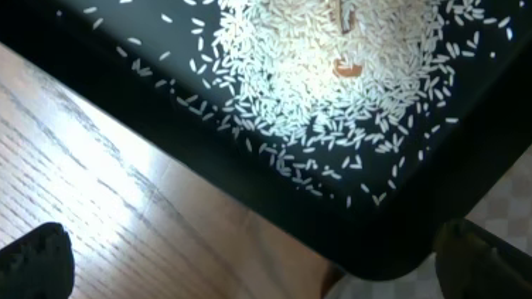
[INFO] left or right the black tray near (378, 243): right
[INFO] depth of the black tray near (378, 243) (cm): 24
